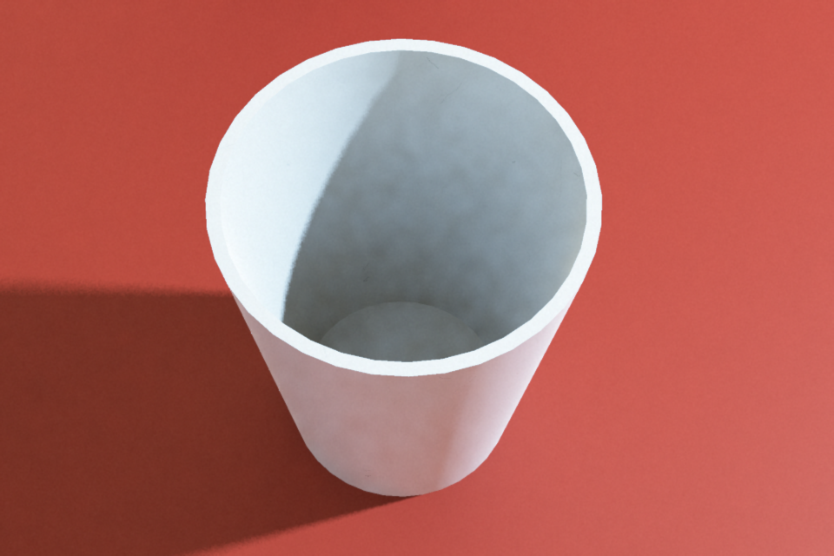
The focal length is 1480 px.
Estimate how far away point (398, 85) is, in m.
0.335
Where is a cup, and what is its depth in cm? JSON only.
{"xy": [403, 250], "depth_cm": 38.5}
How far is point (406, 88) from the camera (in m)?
0.336
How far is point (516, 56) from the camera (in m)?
0.449
